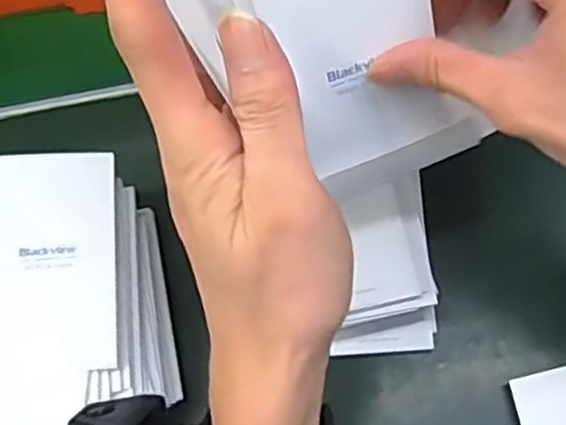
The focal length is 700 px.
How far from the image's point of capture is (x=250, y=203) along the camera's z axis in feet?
0.725

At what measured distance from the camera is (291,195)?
0.714 feet

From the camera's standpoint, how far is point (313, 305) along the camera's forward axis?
235mm

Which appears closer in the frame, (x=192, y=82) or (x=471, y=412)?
(x=192, y=82)

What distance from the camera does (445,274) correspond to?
43.8cm

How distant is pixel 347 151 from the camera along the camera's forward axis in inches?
12.58

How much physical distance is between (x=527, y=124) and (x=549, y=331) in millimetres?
218

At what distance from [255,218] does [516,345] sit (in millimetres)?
264

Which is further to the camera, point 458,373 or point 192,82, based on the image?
point 458,373

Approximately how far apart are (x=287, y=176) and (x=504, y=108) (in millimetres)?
90

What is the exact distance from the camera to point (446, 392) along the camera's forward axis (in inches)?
16.33

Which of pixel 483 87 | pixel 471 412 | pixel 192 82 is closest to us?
pixel 192 82

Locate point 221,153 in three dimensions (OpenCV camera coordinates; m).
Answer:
(-0.018, -0.018, 0.227)

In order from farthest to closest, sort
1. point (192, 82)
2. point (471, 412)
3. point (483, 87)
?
point (471, 412)
point (483, 87)
point (192, 82)

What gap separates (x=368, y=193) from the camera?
395 millimetres

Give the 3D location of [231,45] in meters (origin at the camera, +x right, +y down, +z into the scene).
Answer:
(-0.015, -0.051, 0.226)

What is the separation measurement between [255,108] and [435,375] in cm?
25.6

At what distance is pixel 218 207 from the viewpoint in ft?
0.747

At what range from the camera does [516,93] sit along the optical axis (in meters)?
0.247

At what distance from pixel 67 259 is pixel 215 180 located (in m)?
0.188

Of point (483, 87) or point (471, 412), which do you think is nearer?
point (483, 87)

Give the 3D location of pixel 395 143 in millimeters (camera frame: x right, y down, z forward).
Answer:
(53, -32, 322)

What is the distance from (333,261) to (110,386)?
19.0cm
